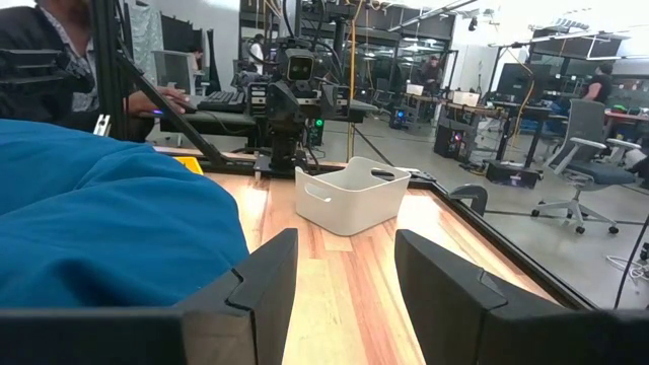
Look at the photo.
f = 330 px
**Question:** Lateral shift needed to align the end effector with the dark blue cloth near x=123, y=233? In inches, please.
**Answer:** 3.3 in left, approximately.

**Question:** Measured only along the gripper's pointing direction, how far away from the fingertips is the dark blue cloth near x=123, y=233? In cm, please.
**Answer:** Still 1.1 cm.

